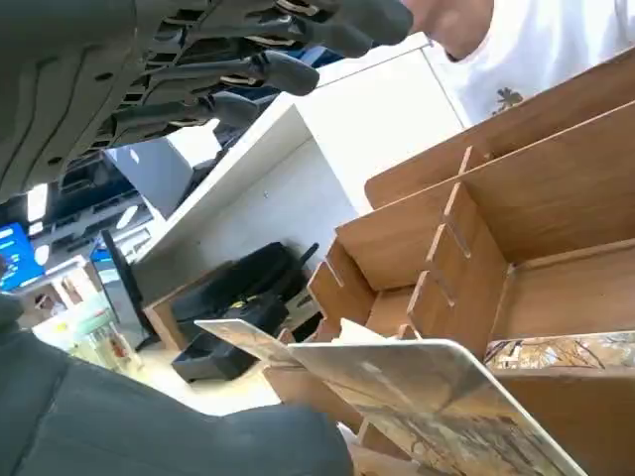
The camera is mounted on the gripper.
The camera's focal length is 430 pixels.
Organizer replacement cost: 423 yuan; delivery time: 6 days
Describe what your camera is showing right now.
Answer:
Dark robotic fingers are near a brown wooden organizer with compartments and some picture cards, with a person in a white shirt close by and an indoor workspace behind.
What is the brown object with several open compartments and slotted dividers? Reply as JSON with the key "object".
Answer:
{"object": "wooden organizer box"}
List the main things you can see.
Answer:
Robot fingers, wooden compartment organizer, picture cards, white surface, black equipment, person in white shirt
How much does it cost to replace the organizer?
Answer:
Replacing the organizer costs 423 yuan.
Estimate, in the real 3D scene, the distance from the card seen at (439, 407) to point (357, 387). Round it.
Answer:
0.02 m
